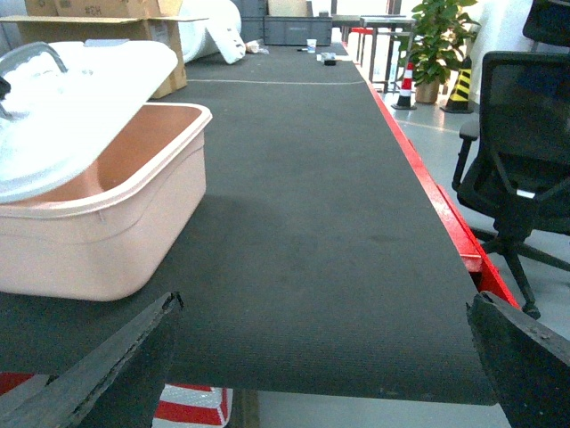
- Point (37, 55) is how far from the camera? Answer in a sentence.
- Point (37, 55) sits about 0.344 m away.
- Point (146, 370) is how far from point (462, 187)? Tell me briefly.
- Looks like 1.642 m.
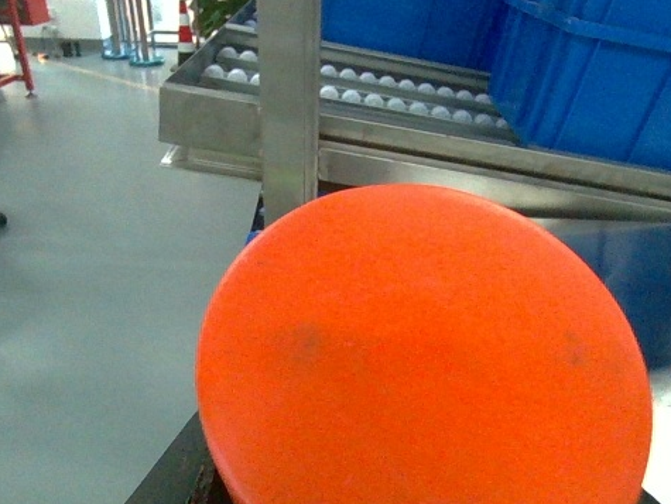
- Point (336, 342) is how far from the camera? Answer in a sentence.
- Point (336, 342) sits about 0.062 m away.
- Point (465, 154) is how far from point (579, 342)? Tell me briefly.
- Looks like 0.689 m.
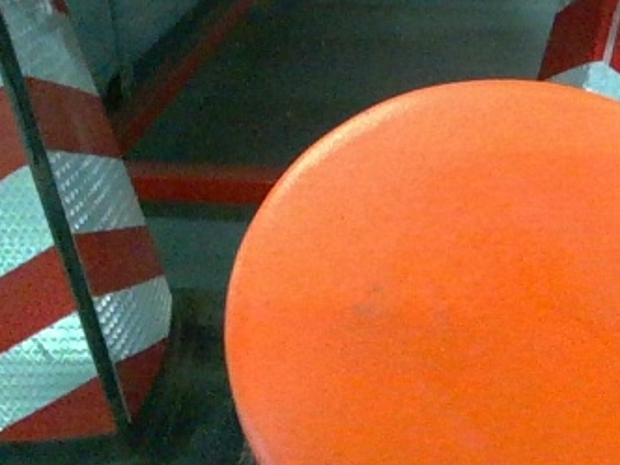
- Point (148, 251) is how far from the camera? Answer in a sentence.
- Point (148, 251) sits about 0.768 m away.
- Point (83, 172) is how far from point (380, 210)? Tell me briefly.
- Looks like 0.621 m.
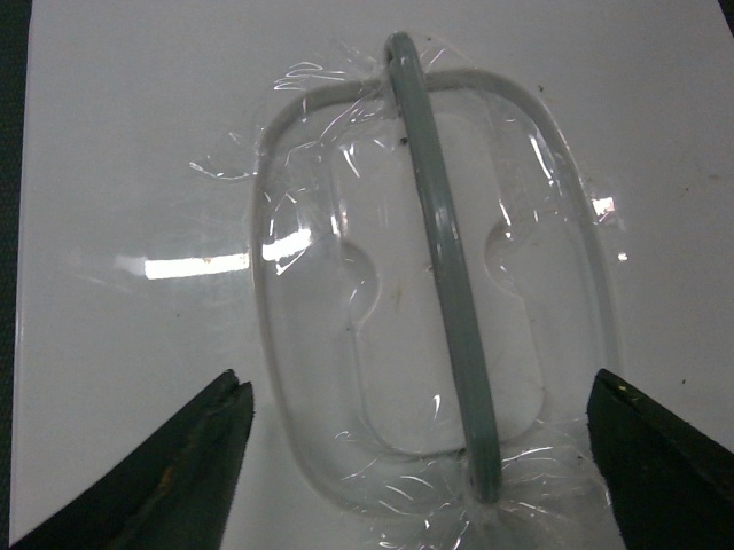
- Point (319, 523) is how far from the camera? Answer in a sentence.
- Point (319, 523) sits about 0.118 m away.
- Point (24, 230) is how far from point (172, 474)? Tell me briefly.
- Looks like 0.104 m.
